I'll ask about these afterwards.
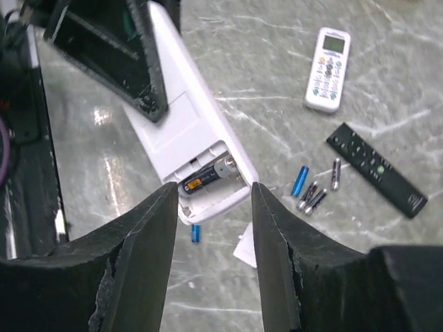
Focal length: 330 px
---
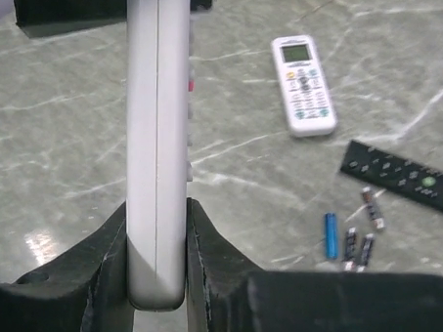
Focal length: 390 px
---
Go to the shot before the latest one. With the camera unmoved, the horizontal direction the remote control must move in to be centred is left.
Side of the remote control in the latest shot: right.
